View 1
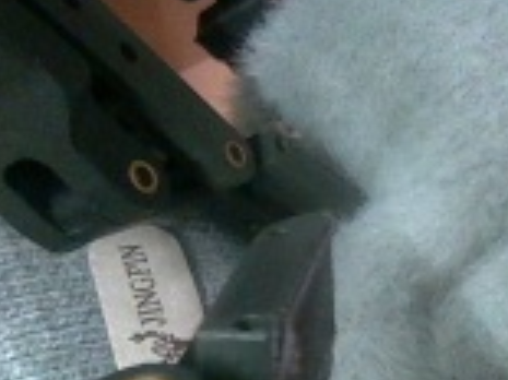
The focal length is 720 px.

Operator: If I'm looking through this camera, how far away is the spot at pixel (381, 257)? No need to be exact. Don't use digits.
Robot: fourteen centimetres
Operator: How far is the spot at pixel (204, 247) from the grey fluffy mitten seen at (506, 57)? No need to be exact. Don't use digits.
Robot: eight centimetres
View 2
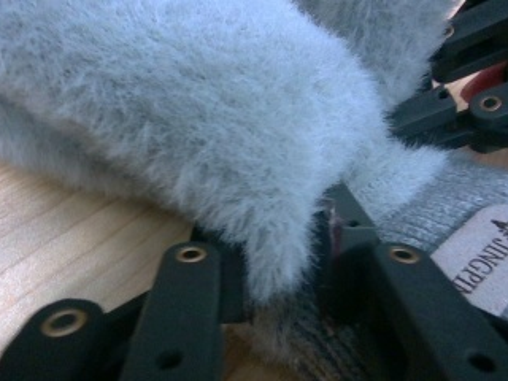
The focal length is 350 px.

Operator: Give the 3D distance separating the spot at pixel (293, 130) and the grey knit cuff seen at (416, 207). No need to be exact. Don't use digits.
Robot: four centimetres
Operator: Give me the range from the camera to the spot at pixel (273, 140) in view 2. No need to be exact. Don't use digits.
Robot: eight centimetres
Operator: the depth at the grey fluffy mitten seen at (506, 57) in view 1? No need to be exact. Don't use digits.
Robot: fifteen centimetres
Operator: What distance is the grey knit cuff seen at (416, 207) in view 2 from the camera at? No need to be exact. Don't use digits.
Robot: ten centimetres
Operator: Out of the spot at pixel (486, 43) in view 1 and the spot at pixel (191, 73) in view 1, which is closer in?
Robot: the spot at pixel (486, 43) in view 1
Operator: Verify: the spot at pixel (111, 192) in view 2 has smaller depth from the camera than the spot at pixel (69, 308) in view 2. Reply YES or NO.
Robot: NO
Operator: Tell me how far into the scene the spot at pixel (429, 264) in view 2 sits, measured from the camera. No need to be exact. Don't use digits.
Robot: seven centimetres
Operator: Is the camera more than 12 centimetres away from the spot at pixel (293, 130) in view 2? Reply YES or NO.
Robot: NO
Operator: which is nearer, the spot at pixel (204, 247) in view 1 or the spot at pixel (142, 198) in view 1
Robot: the spot at pixel (142, 198) in view 1
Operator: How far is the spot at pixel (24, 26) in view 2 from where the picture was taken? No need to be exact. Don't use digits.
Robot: seven centimetres
